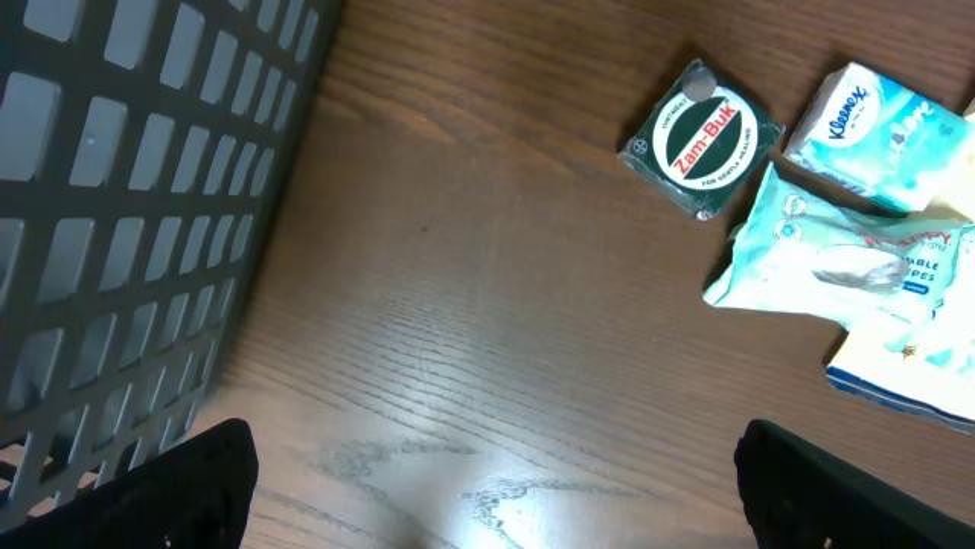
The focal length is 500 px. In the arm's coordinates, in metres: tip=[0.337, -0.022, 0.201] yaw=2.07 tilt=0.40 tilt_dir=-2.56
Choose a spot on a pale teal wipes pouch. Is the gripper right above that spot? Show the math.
Pale teal wipes pouch: at (850, 267)
Spot straight below the gripper: (501, 309)
Offset right in the picture ~ 0.183 m
Offset up in the picture ~ 0.029 m
Picture right, in the arm's axes = (cos(yaw), sin(yaw)) = (cos(2.07), sin(2.07)) = (-0.479, 0.878)
Picture up, in the arm's axes = (-sin(yaw), cos(yaw)) = (-0.878, -0.479)
Move = offset right * picture right + offset up * picture up = 0.183 * (-0.479, 0.878) + 0.029 * (-0.878, -0.479) = (-0.113, 0.147) m
New position = tip + move = (0.337, -0.022) + (-0.113, 0.147) = (0.224, 0.125) m
Distance to move = sqrt((-0.113)**2 + 0.147**2) = 0.185 m
Lined up (within 0.02 m)? 0.185 >= 0.02, so no
